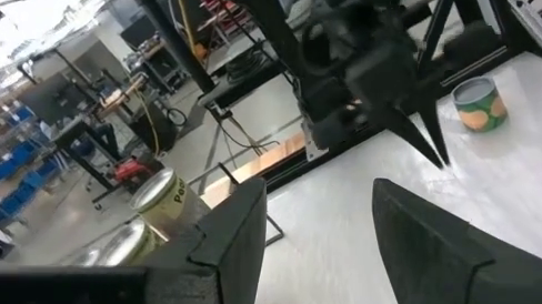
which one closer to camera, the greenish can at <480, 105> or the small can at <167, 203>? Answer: the small can
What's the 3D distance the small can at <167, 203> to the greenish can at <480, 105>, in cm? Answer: 44.7 centimeters
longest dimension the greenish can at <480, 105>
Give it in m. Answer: 0.083 meters
